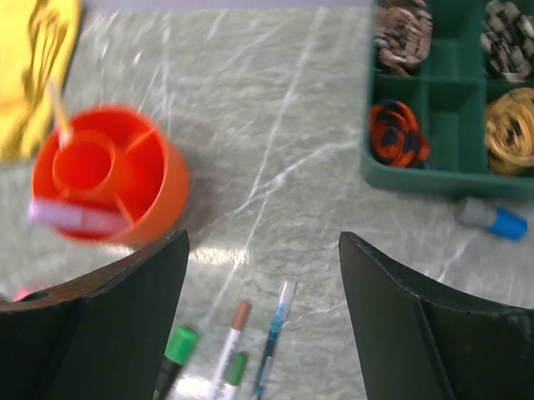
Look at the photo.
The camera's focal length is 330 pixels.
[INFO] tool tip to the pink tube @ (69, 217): 268 millimeters
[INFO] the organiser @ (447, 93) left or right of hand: Right
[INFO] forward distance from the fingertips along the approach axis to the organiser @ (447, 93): 252 millimeters
